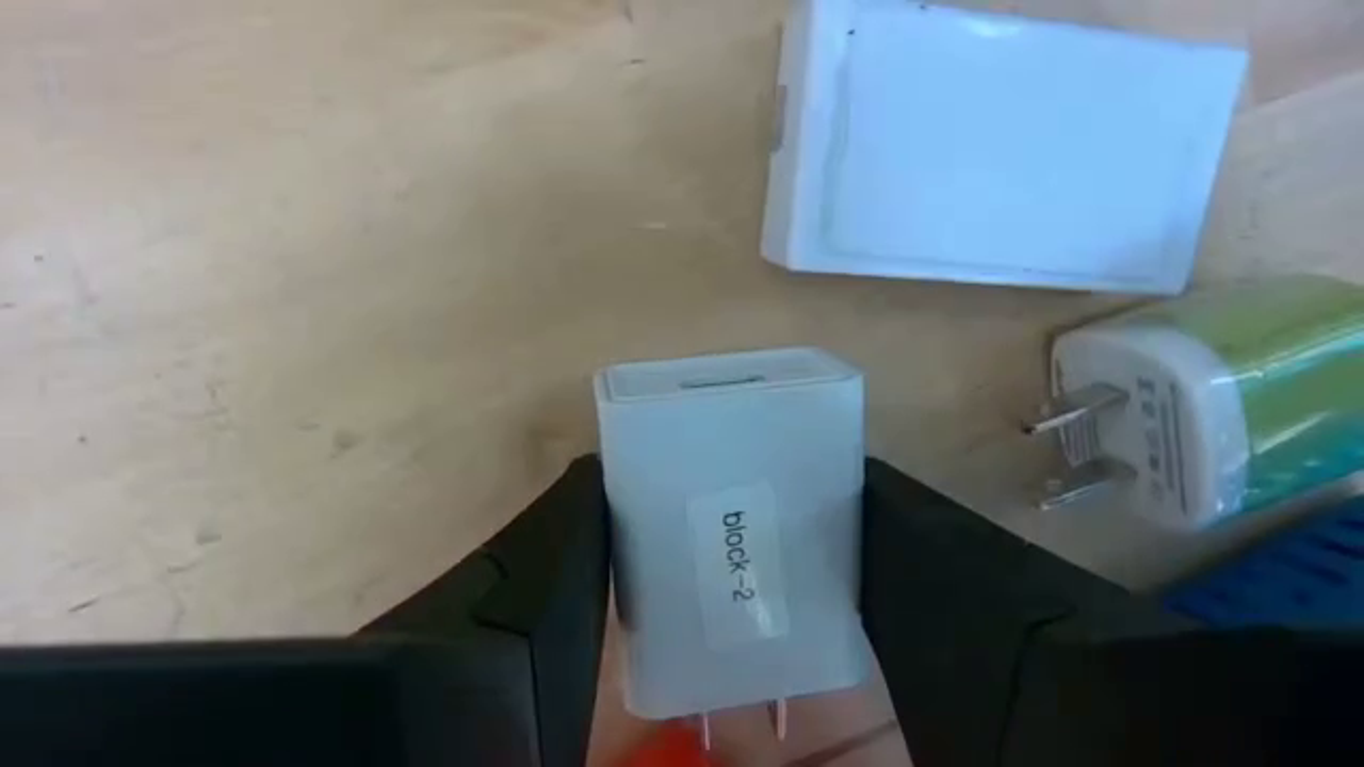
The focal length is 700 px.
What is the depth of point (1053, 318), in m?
0.11
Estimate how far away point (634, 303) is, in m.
0.10
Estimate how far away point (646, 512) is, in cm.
9.3
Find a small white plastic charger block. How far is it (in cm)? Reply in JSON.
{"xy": [732, 427], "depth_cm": 9.2}
